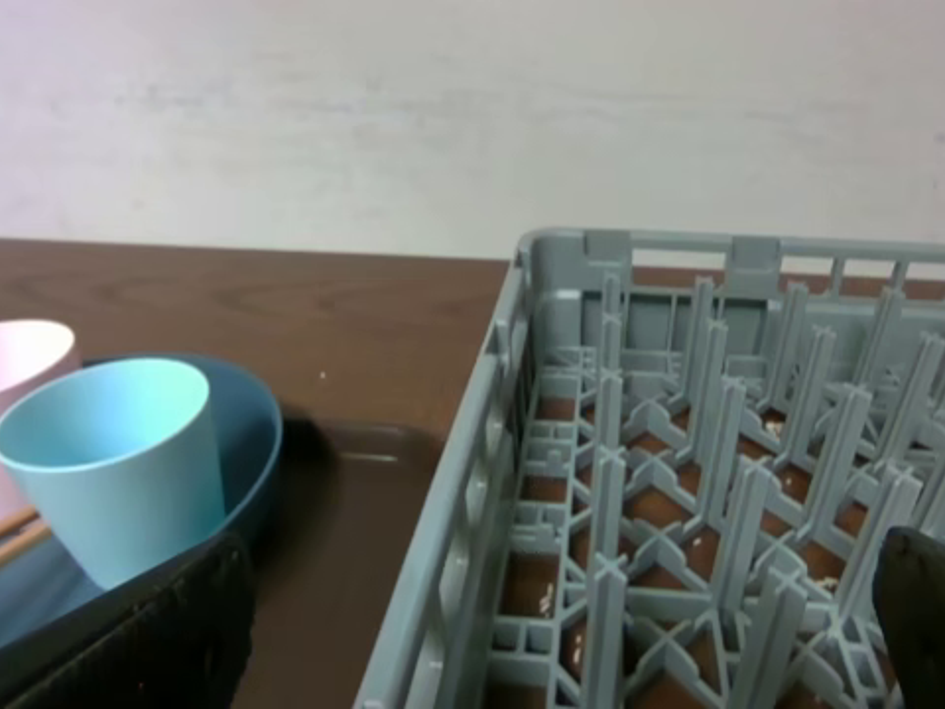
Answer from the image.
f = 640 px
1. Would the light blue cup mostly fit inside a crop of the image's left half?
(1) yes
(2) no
1
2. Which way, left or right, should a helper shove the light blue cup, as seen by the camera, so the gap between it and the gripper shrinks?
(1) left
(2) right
2
